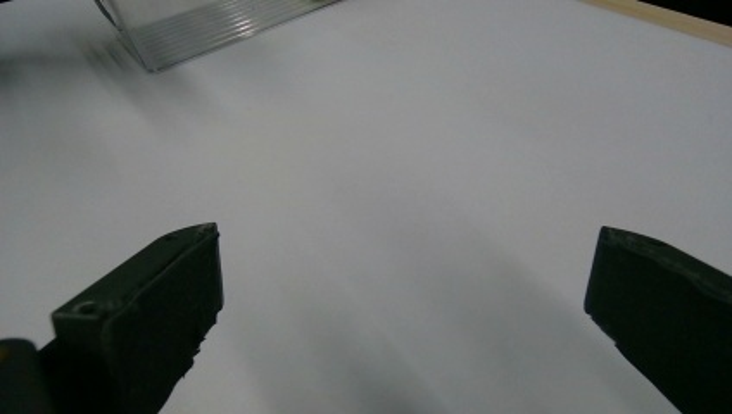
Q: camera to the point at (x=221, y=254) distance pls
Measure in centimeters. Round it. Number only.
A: 19
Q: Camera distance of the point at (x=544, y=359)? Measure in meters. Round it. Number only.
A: 0.15
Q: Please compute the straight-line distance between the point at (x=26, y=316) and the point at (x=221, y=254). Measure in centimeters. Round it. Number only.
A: 9
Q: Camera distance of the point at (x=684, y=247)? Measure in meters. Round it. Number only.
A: 0.18
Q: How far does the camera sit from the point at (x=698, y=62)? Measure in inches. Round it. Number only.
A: 11
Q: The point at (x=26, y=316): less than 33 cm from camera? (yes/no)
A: Yes.
